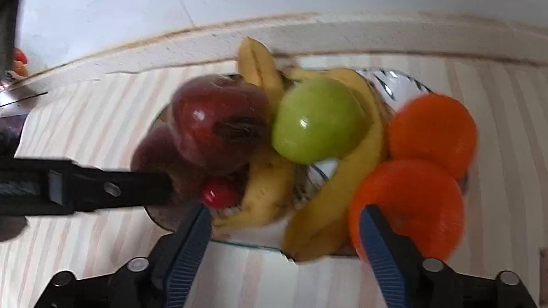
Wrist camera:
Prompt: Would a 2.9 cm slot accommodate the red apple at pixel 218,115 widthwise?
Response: no

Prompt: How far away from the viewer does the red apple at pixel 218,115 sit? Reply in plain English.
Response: 14.7 cm or so.

